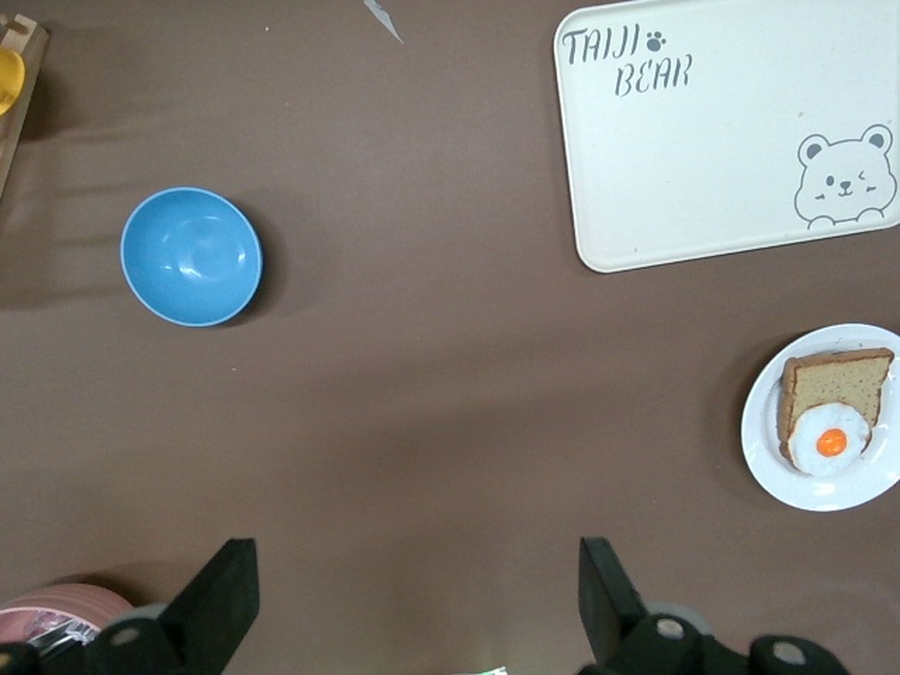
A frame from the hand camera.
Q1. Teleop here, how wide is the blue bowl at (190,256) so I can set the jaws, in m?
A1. I'd say 0.136 m.

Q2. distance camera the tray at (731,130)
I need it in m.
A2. Roughly 0.573 m.

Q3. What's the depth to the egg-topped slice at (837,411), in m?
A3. Somewhere near 0.598 m.

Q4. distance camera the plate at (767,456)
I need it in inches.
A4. Roughly 24.8 in.

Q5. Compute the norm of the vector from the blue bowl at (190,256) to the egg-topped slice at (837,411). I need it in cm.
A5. The distance is about 72.0 cm.

